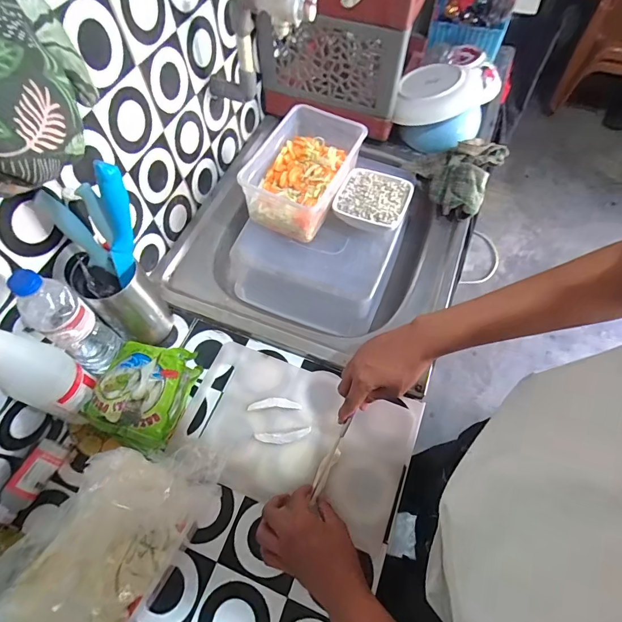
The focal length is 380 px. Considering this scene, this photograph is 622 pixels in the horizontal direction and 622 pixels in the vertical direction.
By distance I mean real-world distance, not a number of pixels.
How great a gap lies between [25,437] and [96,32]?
1.761 ft

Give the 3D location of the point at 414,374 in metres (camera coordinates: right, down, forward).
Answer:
(0.123, 0.076, 0.456)

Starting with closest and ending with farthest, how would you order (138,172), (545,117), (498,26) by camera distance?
1. (138,172)
2. (498,26)
3. (545,117)

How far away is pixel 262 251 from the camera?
668 millimetres

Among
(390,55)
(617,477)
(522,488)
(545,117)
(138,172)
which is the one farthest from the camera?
(545,117)

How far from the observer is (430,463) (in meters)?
0.669

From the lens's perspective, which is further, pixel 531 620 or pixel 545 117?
pixel 545 117

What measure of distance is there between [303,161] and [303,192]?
7.3cm

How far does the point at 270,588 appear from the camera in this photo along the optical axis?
48.1cm

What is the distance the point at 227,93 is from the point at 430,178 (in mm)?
426

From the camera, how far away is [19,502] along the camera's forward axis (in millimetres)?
507

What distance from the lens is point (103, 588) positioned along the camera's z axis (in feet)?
1.306

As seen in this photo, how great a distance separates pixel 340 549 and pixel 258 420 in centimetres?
21.0

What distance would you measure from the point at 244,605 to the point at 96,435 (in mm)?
309

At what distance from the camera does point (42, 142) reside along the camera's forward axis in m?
0.238

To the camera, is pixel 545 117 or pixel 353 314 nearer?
pixel 353 314

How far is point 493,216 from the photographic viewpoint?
1.852 meters

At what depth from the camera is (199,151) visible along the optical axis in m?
0.705

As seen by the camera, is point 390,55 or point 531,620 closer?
point 531,620

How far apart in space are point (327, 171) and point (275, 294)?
0.242 meters

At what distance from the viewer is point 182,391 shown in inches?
22.40

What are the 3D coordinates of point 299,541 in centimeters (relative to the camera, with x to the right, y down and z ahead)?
(-1.3, 26.7, 44.5)

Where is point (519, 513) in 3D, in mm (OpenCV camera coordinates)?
(147, 142, 269)
